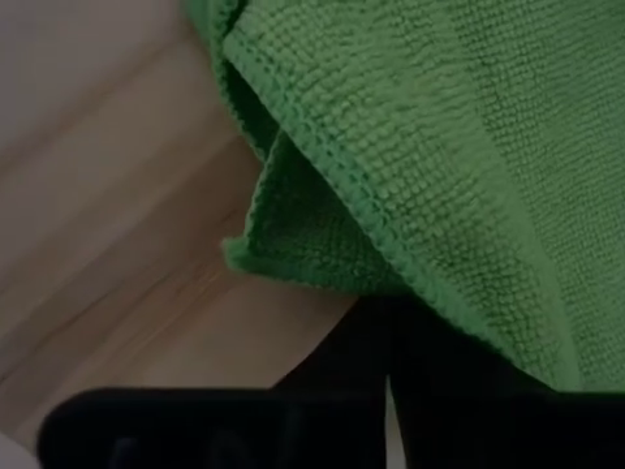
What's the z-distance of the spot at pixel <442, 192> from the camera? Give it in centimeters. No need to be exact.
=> 8 centimeters
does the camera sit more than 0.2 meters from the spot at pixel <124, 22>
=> no
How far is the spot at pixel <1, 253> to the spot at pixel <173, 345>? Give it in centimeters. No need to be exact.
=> 3 centimeters
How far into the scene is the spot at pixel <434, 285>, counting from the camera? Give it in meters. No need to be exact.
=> 0.08 meters
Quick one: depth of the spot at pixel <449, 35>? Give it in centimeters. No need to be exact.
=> 9 centimeters
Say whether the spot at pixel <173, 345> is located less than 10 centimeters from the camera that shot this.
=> yes
